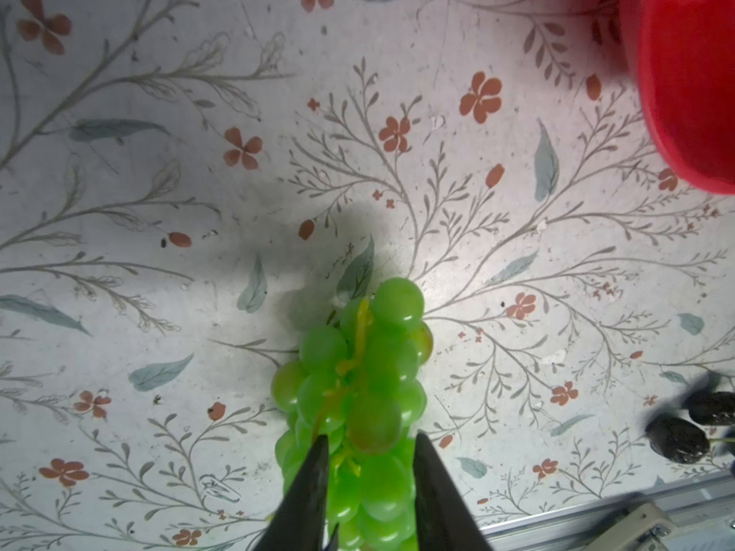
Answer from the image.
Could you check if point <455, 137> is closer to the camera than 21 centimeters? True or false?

True

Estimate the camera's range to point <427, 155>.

That's 12.5 centimeters.

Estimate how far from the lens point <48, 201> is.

The depth is 11.2 centimeters.

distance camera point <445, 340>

Depth: 16.2 centimeters.

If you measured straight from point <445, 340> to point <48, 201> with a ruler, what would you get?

Looks like 17.3 centimeters.

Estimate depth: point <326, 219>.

The depth is 12.9 centimeters.

